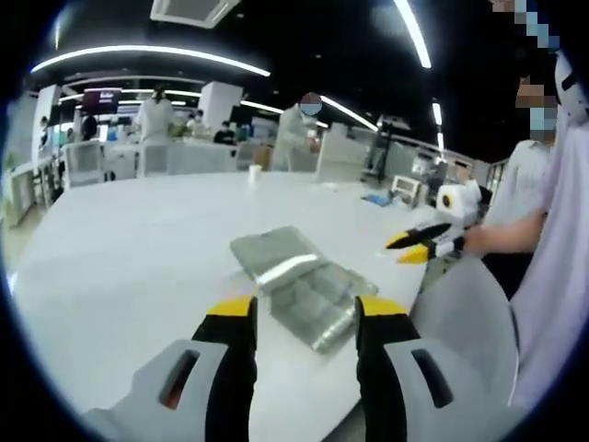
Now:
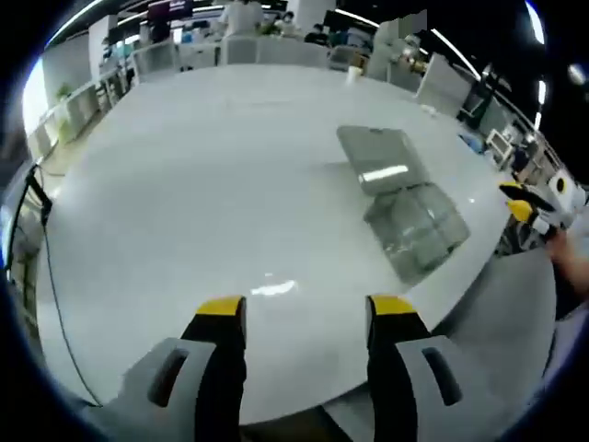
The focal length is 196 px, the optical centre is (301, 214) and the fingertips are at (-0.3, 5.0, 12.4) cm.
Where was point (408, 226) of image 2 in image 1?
[313, 309]
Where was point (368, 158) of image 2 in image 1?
[261, 262]
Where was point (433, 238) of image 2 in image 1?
[338, 312]
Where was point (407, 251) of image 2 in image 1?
[319, 329]
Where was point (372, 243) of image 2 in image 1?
[282, 333]
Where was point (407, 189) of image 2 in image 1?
[300, 278]
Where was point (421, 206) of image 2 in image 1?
[318, 288]
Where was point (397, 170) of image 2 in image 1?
[291, 264]
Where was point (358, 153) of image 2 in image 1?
[250, 260]
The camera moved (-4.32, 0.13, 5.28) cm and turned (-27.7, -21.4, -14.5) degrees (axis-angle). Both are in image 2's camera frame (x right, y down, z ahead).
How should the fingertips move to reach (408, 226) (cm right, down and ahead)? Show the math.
Same point in image 1: (313, 309)
Lens distortion: too large to triangulate
Depth by eye ~ 24.5 cm
Right of the camera ~ 14.9 cm
Down from the camera ~ 1.7 cm
Offset = (right, down, depth) - fingertips = (14.9, 1.7, 24.5) - (-0.3, 5.0, 12.4) = (15.2, -3.3, 12.1) cm
Would closing now pinch that exact spot? no
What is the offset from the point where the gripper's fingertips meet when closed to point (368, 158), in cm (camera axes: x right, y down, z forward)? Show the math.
Same point in image 1: (261, 262)
Lens distortion: too large to triangulate
Depth by eye ~ 28.0 cm
Right of the camera ~ 10.3 cm
Down from the camera ~ -8.5 cm
Offset = (right, down, depth) - fingertips = (10.3, -8.5, 28.0) - (-0.3, 5.0, 12.4) = (10.6, -13.5, 15.6) cm
Would closing now pinch that exact spot? no
